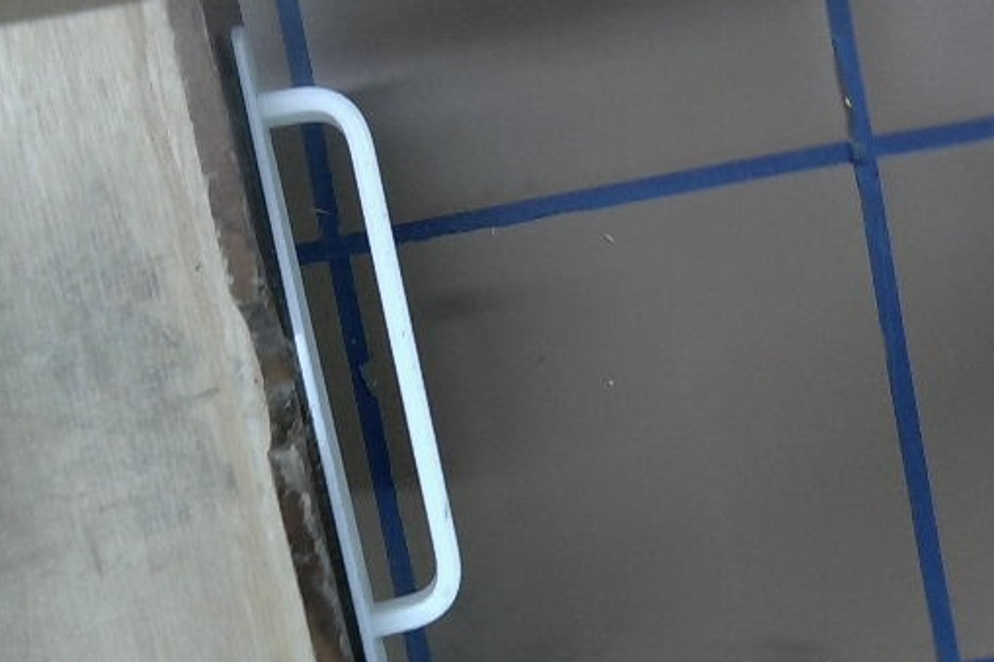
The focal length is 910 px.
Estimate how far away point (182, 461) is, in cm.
30.6
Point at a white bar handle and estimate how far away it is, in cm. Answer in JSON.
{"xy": [297, 106], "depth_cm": 26.7}
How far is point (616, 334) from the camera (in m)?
0.41
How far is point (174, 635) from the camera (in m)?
0.31
